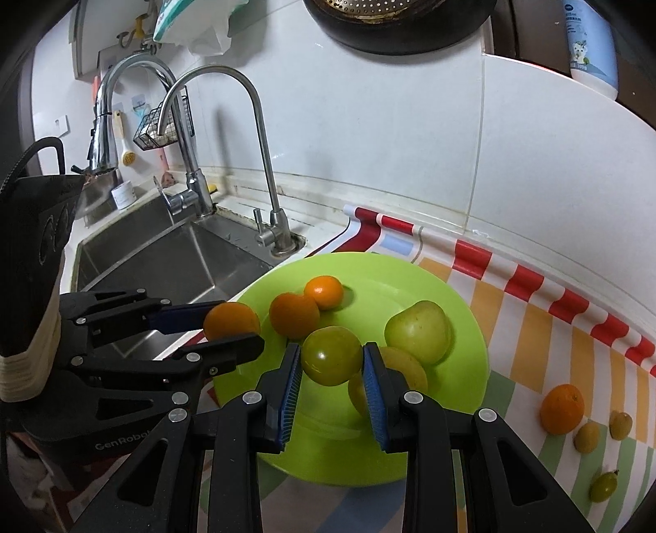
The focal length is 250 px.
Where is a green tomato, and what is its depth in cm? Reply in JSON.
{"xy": [331, 354], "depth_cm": 10.6}
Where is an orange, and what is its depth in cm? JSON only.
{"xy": [292, 313], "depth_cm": 19.0}
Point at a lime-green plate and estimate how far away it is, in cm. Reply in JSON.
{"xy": [331, 448], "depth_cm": 13.3}
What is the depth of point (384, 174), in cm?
29.0
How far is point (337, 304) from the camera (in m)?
0.22
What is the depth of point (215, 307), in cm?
15.1
